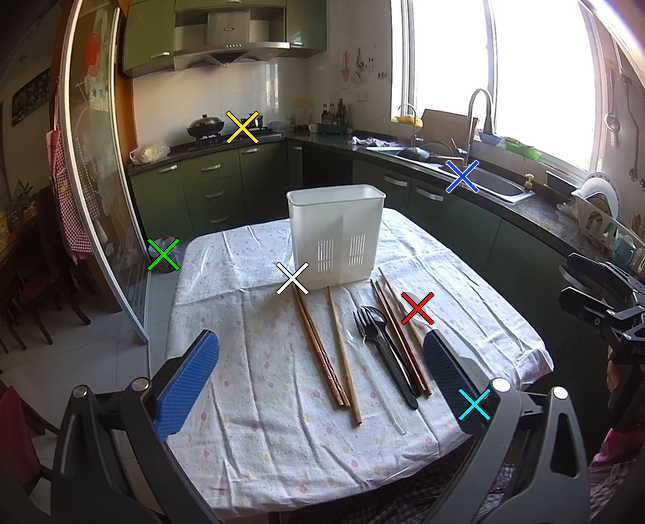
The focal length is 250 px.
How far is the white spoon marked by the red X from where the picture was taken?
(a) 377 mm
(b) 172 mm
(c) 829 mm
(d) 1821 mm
a
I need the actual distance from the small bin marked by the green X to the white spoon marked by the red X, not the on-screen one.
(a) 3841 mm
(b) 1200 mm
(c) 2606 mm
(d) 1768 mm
d
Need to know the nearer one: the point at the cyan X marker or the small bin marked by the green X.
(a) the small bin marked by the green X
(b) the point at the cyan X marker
b
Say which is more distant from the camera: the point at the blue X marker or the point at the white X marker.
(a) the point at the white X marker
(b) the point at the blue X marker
b
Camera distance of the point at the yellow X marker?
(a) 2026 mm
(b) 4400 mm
a
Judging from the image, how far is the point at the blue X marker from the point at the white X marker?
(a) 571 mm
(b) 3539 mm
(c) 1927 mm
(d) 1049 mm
d
